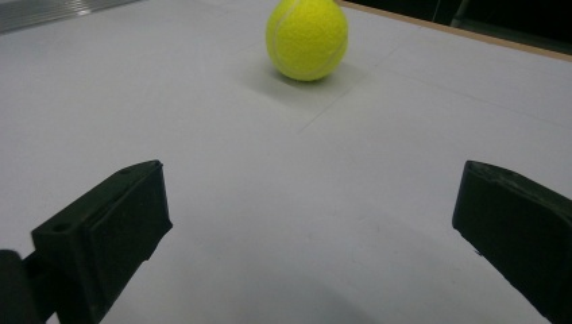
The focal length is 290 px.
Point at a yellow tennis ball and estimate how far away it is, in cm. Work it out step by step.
Pixel: (306, 26)
Endpoints: (266, 40), (347, 40)
Size in the image = 347 - 266 = 81 px
Real size ≈ 6.1 cm
Distance from the camera = focal length × real size / size in the image = 290 × 6.1 / 81 = 21.8 cm
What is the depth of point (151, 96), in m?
0.223
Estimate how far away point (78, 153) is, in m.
0.175
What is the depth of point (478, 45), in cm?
33.1
